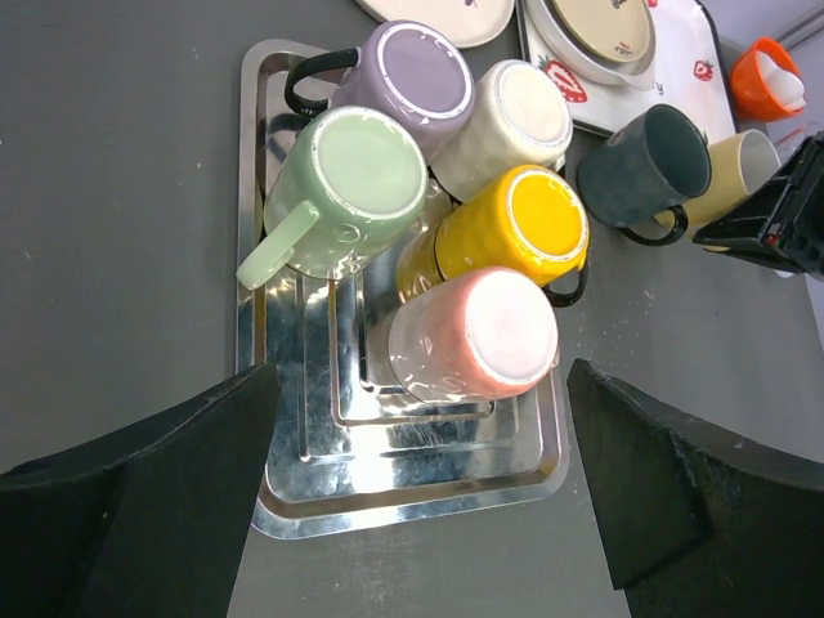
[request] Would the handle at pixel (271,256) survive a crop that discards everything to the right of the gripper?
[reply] Yes
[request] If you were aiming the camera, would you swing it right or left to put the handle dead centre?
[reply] Left
